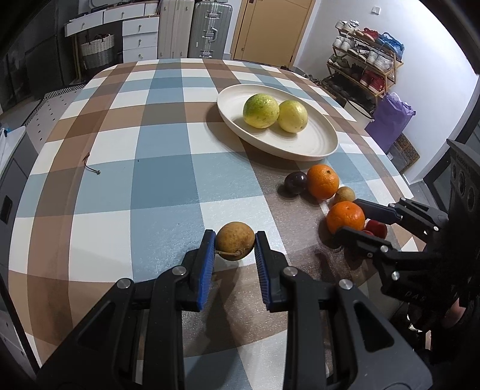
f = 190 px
> How far off is the round brown fruit from whoever took this picture?
Options: 109 mm | 56 mm
109 mm
> How far off is the cream plate from whoever took this picture?
Options: 258 mm | 570 mm | 383 mm
258 mm
> How far off is the small bent twig from whoever took this picture?
Options: 319 mm | 159 mm | 79 mm | 640 mm
159 mm
> How far off is the shoe rack from whoever took this picture?
Options: 3582 mm | 998 mm | 527 mm | 1891 mm
998 mm
